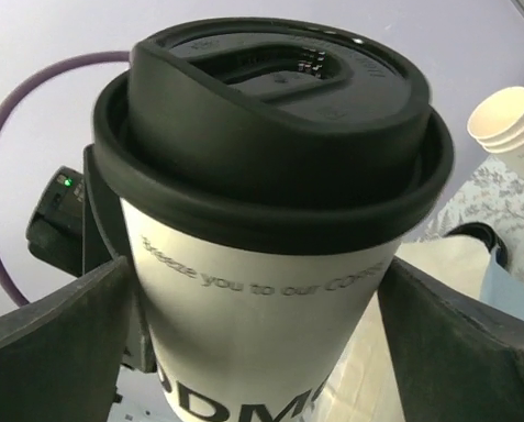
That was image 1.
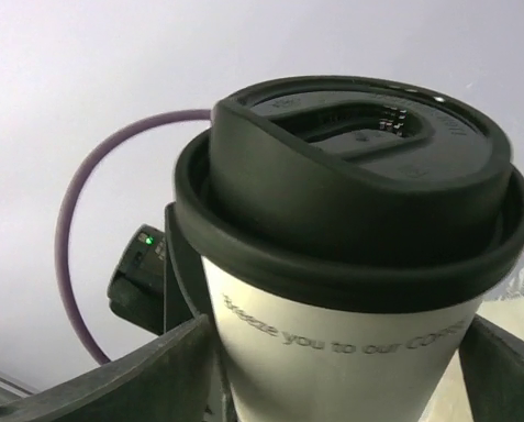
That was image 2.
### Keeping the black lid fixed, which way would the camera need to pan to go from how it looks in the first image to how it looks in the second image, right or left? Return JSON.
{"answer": "left"}

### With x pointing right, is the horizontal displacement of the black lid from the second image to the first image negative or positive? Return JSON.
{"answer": "negative"}

